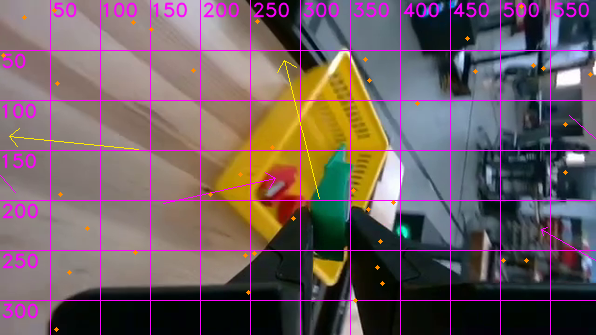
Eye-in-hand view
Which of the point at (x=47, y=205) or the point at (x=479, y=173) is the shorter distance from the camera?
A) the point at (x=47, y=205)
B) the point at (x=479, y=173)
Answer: A) the point at (x=47, y=205)
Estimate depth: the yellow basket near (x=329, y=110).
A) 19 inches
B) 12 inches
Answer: B) 12 inches
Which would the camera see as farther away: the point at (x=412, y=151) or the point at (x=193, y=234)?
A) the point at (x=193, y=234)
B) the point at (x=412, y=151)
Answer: B) the point at (x=412, y=151)
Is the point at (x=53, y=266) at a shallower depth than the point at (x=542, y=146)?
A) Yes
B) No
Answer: A) Yes
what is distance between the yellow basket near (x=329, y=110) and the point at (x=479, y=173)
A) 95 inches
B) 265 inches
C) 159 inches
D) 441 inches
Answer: C) 159 inches
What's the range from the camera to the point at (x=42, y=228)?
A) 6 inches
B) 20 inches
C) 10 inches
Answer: A) 6 inches
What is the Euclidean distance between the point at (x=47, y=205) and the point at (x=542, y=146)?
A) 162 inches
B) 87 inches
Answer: A) 162 inches
